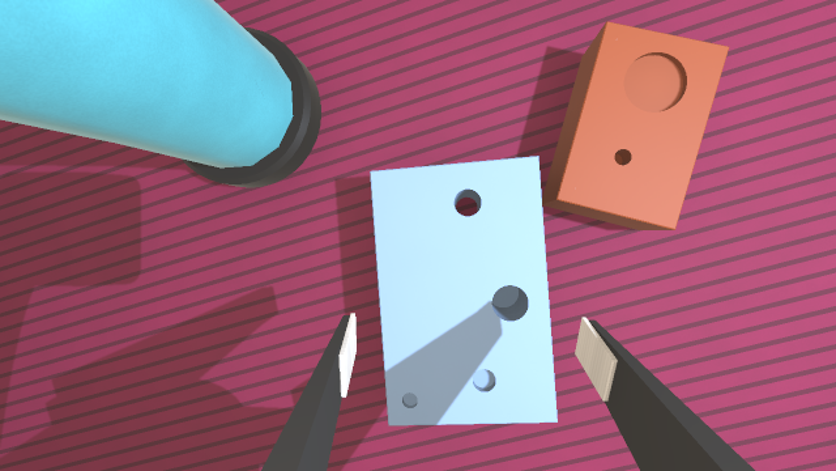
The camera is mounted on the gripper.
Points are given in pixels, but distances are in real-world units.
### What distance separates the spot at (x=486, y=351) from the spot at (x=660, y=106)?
Roughly 14.0 centimeters.

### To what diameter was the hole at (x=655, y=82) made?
Roughly 2.8 centimeters.

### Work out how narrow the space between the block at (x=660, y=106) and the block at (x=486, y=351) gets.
Roughly 0.8 centimeters.

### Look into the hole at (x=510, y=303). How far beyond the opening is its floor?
Roughly 3.3 centimeters.

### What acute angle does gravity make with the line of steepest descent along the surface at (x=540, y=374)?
Roughly 90 deg.

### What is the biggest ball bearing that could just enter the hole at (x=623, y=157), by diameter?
Roughly 0.8 centimeters.

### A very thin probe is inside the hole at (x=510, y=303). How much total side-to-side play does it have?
Roughly 1.7 centimeters.

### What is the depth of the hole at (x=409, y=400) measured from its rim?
Roughly 0.3 centimeters.

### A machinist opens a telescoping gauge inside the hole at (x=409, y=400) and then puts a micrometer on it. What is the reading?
Roughly 0.8 centimeters.

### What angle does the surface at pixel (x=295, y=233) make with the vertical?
Roughly 90 deg.

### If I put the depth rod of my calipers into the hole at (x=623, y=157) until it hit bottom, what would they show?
Roughly 1.1 centimeters.

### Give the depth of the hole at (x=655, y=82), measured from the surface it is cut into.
Roughly 0.3 centimeters.

